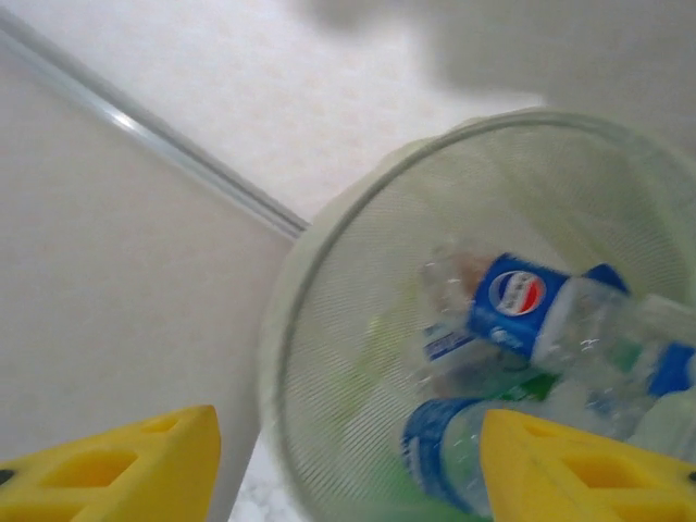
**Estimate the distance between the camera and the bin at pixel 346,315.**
Approximately 35.4 cm.

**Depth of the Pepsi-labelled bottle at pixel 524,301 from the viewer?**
Approximately 23.2 cm.

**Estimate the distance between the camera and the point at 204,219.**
Approximately 79.0 cm.

